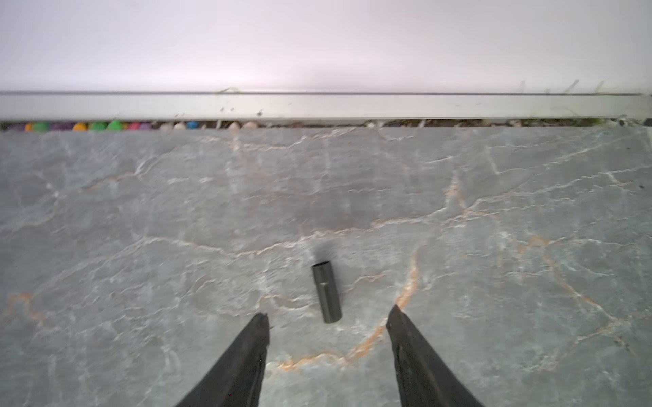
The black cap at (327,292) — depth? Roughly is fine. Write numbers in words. six inches
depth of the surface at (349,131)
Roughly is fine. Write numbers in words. seven inches
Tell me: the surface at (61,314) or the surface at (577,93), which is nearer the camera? the surface at (61,314)
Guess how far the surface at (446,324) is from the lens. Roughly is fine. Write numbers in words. six inches
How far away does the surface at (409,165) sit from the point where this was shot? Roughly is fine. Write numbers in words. seven inches
